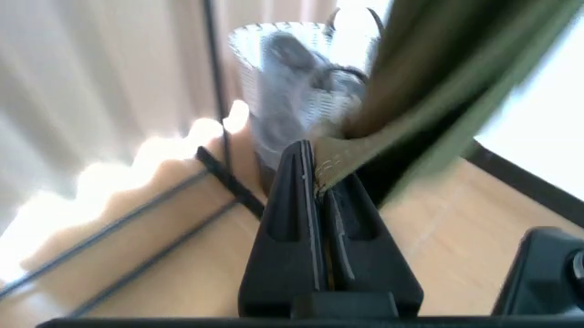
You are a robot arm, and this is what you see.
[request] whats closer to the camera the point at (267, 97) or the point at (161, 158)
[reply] The point at (267, 97) is nearer the lens.
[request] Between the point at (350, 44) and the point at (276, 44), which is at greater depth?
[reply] The point at (350, 44) is further.
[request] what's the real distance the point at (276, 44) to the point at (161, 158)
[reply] 710 mm
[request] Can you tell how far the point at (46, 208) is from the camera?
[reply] Maybe 862 mm.
